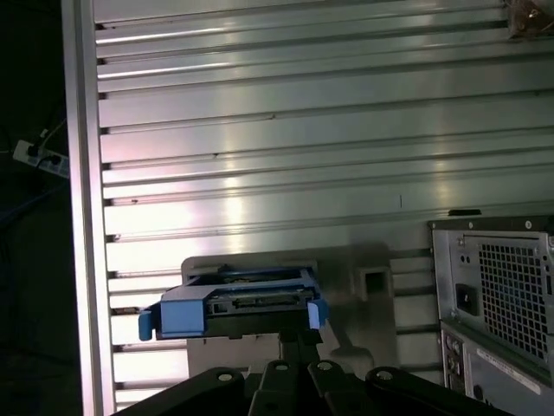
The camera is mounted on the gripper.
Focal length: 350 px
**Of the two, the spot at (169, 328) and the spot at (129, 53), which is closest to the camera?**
the spot at (169, 328)

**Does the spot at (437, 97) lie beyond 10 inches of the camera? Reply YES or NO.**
YES

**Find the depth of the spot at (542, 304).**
8.5 inches

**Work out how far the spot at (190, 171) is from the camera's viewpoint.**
14.8 inches

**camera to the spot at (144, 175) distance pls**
14.9 inches

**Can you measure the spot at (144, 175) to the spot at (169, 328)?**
8.6 inches

